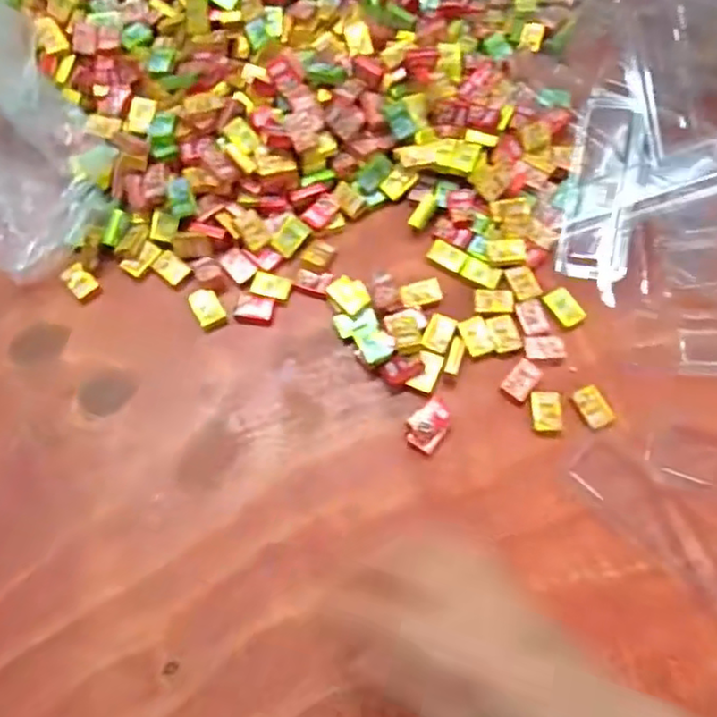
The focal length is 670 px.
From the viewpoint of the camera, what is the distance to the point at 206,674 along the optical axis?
372mm

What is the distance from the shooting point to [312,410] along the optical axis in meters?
0.422

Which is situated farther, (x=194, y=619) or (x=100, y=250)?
(x=100, y=250)

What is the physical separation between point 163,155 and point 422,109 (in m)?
0.186

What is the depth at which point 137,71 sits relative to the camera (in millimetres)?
495

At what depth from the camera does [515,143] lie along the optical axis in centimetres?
47.2

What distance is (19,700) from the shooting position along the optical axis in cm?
37.2

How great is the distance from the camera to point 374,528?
39.7 cm

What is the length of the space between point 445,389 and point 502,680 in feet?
0.598

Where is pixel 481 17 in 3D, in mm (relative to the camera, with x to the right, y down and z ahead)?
(100, -277, 518)

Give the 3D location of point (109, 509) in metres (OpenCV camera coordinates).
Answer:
(-0.146, 0.087, 0.405)

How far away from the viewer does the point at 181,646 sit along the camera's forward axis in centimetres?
37.6

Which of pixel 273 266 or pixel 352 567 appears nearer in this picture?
pixel 352 567

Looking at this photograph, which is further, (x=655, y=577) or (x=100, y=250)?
(x=100, y=250)

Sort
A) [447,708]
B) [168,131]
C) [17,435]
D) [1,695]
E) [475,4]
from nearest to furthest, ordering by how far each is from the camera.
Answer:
[447,708]
[1,695]
[17,435]
[168,131]
[475,4]

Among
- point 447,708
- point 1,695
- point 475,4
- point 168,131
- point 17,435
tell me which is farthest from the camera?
point 475,4

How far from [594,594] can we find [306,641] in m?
0.160

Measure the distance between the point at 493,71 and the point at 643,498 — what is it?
0.325 m

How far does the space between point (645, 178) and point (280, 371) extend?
0.926 feet

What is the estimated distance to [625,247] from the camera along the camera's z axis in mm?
437

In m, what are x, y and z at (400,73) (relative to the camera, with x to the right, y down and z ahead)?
(0.031, -0.210, 0.476)

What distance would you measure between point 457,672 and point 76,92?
46.5cm

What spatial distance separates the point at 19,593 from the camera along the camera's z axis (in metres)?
0.390
